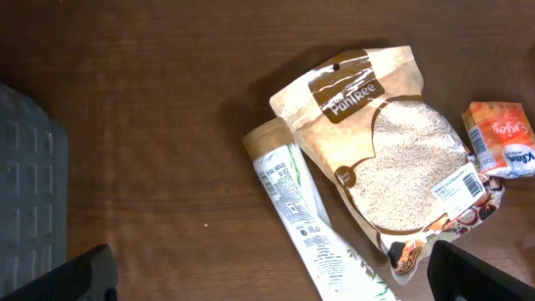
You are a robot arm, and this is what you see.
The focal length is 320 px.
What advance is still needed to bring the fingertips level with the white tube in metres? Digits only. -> 0.137
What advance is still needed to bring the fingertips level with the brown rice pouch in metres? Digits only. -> 0.228
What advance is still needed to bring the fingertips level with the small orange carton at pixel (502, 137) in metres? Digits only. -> 0.215
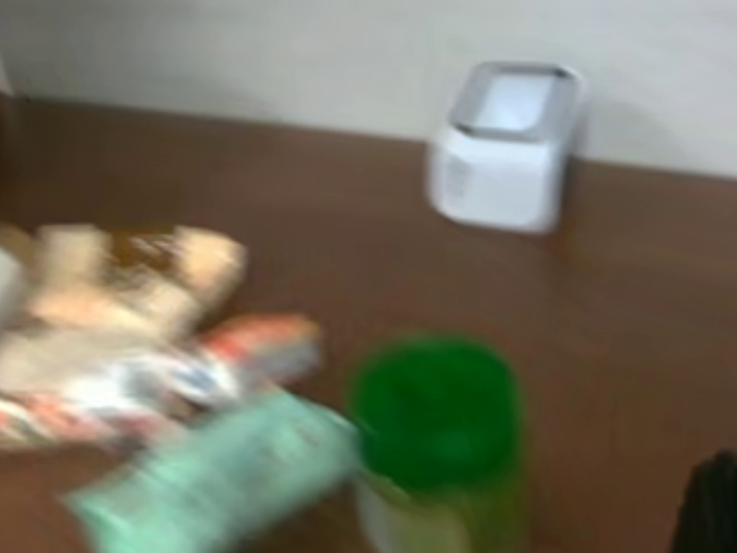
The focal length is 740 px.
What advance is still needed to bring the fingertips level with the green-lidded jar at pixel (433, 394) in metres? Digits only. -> 0.160
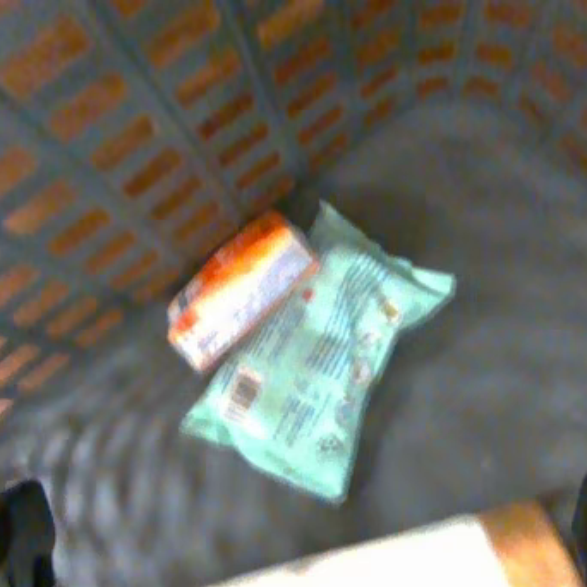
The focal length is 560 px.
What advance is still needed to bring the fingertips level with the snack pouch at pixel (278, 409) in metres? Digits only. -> 0.139
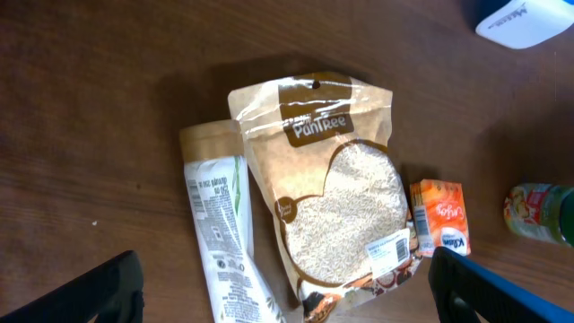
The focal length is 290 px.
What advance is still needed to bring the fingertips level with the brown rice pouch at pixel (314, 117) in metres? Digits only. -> 0.192
